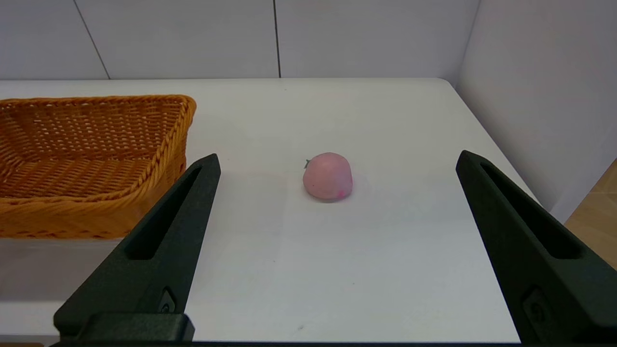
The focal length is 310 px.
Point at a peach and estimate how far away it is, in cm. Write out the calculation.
Pixel: (328, 176)
Opposite edges: (322, 153), (332, 202)
Size in pixels = sqrt((332 - 322)**2 + (202 - 153)**2) = 50 px
Physical size ~ 6.4 cm
Depth = focal length * physical size / size in pixels = 310 * 6.4 / 50 = 39.7 cm
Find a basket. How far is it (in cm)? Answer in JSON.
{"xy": [96, 159], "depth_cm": 47.1}
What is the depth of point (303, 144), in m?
0.515
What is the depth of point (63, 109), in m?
0.431
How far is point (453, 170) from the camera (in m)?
0.453
